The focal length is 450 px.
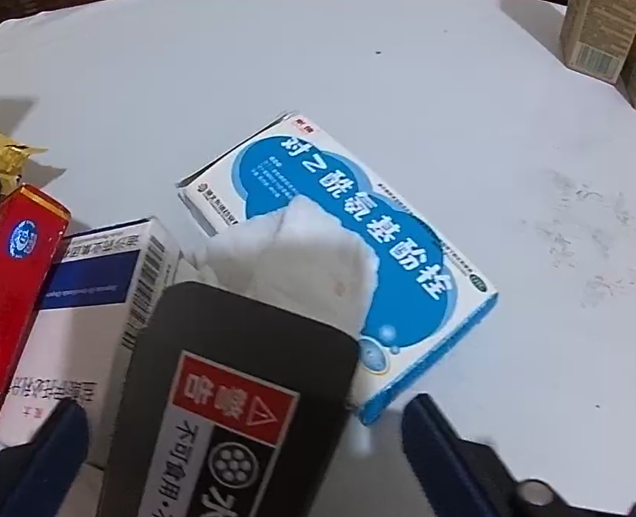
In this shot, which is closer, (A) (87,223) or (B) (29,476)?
(B) (29,476)

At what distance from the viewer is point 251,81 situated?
9.41 inches

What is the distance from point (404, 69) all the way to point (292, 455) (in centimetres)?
22.0

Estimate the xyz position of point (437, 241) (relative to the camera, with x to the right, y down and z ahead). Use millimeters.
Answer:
(41, -6, 150)

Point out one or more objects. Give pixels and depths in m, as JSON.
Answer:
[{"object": "black box", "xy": [226, 473], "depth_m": 0.090}, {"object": "tabletop", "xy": [578, 290], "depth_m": 0.163}]

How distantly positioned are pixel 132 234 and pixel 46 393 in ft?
0.191

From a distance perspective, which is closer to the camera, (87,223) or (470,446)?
(470,446)

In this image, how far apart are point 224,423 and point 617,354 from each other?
0.495 feet

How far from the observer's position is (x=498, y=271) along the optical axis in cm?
16.9

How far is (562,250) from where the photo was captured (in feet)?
0.570

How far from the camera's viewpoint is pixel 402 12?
11.08 inches

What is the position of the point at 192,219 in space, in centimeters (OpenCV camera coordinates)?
(-5.3, -1.7, 18.7)

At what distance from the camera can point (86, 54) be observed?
0.912 feet

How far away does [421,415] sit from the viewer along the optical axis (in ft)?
0.328

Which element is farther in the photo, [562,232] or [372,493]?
[562,232]

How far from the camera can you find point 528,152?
0.204m

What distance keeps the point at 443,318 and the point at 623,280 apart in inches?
3.94

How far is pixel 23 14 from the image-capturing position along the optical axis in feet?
3.004
